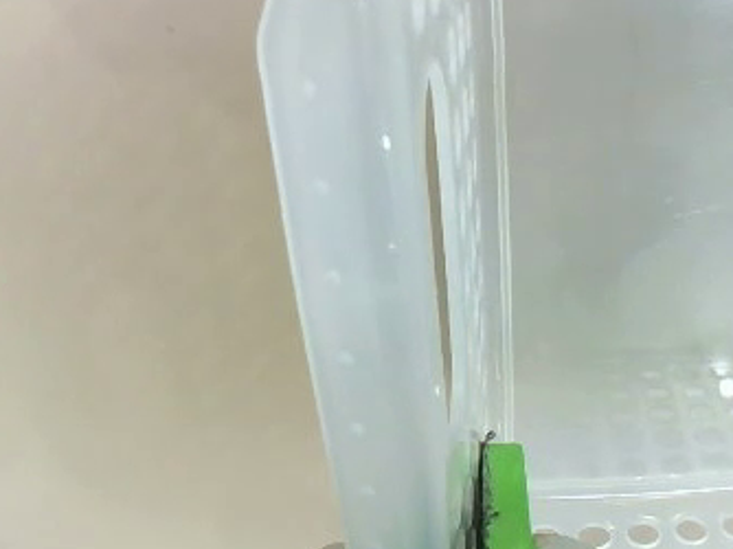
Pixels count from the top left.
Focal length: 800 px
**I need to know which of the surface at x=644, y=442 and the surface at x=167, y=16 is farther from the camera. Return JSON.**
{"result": "surface at x=644, y=442"}

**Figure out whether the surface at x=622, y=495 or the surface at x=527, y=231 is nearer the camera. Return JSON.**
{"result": "surface at x=527, y=231"}

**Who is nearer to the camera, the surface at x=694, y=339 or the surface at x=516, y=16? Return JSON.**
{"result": "surface at x=516, y=16"}

